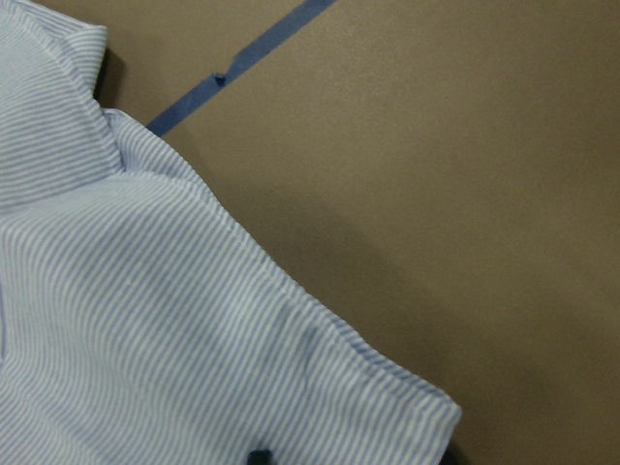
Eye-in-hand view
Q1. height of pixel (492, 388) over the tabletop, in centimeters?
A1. 0.0

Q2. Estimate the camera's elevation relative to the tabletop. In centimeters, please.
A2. 16.5

